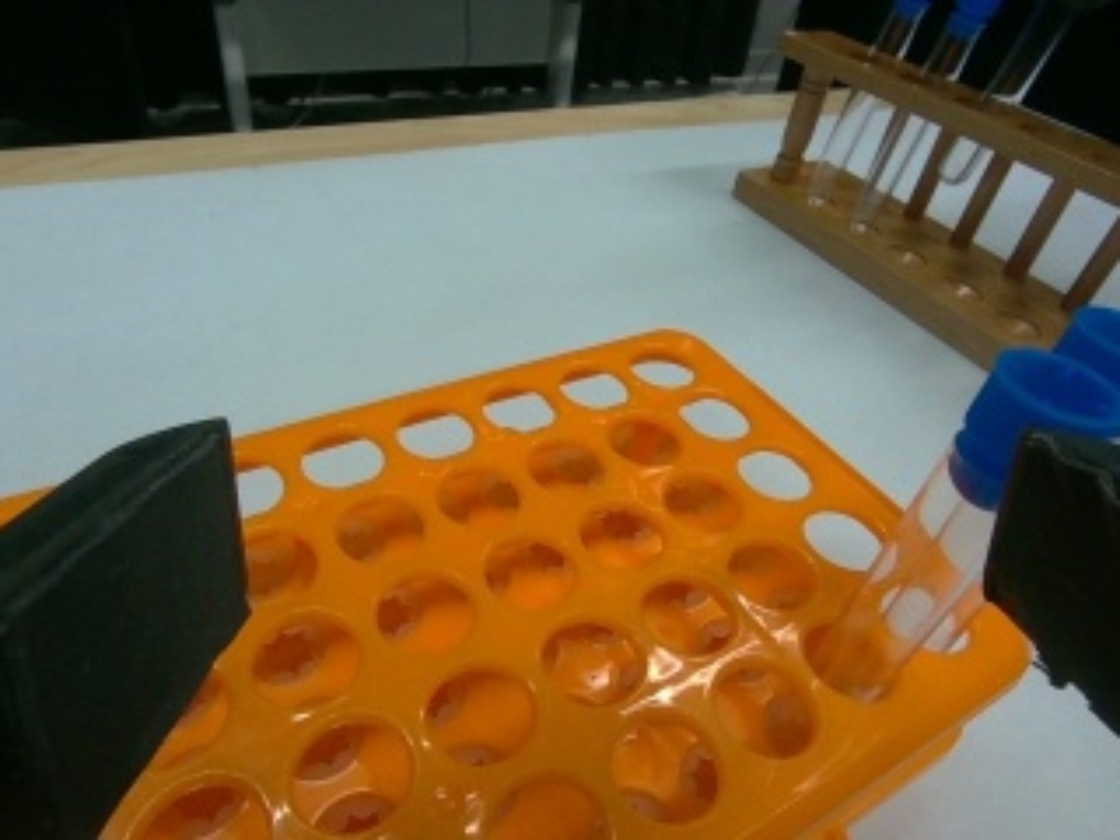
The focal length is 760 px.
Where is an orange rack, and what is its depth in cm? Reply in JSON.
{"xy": [561, 537], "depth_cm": 15.9}
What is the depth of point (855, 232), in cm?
37.1
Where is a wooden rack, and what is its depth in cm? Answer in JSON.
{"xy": [967, 288], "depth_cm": 34.0}
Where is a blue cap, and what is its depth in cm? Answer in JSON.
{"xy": [1111, 341], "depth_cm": 10.8}
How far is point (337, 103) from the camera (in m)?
2.071
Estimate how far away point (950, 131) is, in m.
0.311
